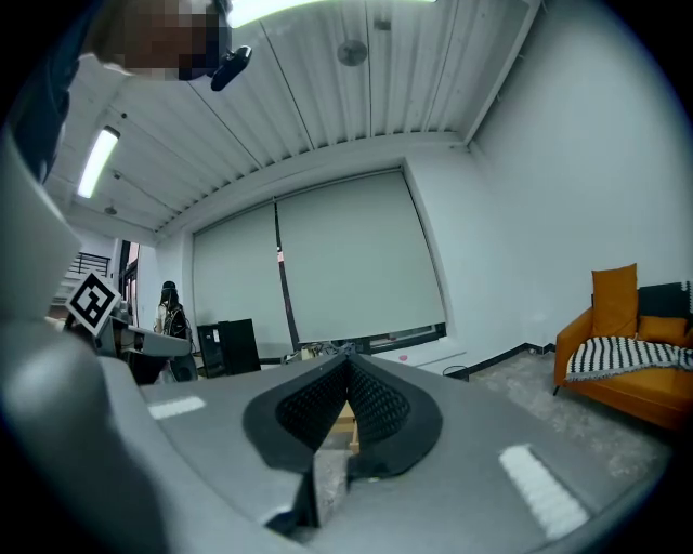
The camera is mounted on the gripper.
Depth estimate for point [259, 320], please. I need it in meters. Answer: ~1.863m
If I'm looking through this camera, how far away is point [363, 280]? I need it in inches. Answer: ~68.6in
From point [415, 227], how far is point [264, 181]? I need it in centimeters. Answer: ~192.6cm
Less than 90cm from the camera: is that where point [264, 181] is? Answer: no
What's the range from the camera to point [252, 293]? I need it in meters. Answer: ~1.915m
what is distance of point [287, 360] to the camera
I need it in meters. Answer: ~1.572m
